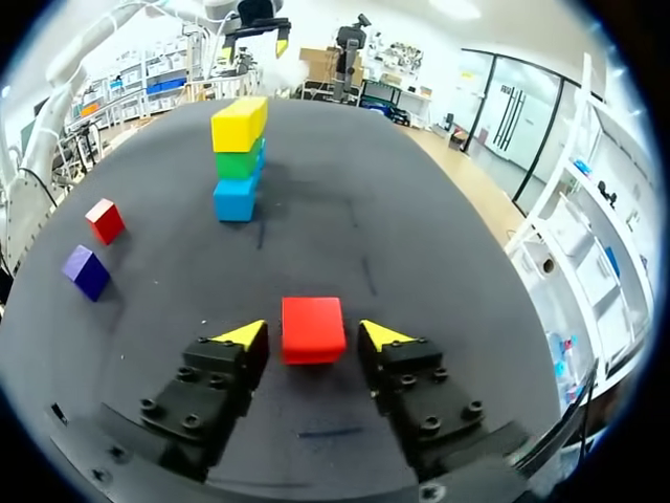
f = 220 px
Between the bench at column 419, row 263 and the yellow cubes at column 239, row 125, the object deeper in the scene is the bench.
Measured from the camera, the closer of the spot at column 180, row 213 and the spot at column 177, row 146 is the spot at column 180, row 213.
The direct distance between the bench at column 419, row 263 and the yellow cubes at column 239, row 125 works out to 7 inches.
Between the spot at column 420, row 112 and the spot at column 287, row 321, the distance is 204 inches.
Of the spot at column 211, row 218 and the spot at column 230, row 256, the one farther from the camera is the spot at column 211, row 218.
The 3D distance between the spot at column 180, row 213 and the spot at column 230, row 256 comes to 3 inches.
distance from the spot at column 177, row 146 to the spot at column 240, row 163 is roughly 9 inches
